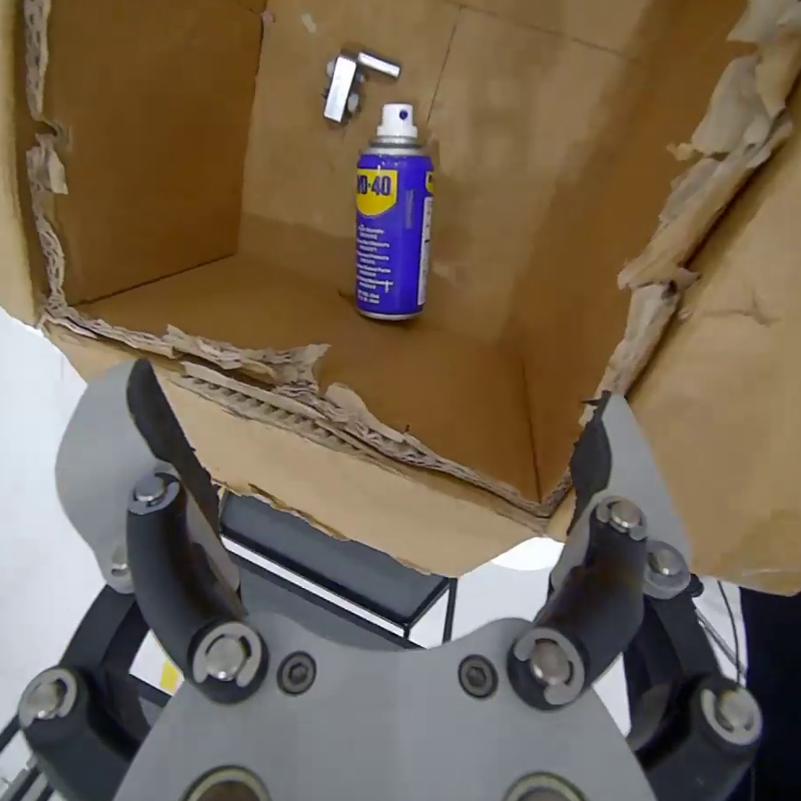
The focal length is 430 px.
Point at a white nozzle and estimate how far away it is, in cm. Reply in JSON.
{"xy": [396, 115], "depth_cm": 22.6}
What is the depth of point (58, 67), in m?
0.149
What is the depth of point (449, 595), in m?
1.332
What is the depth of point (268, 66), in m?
0.256
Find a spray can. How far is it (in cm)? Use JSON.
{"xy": [396, 170], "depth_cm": 22.6}
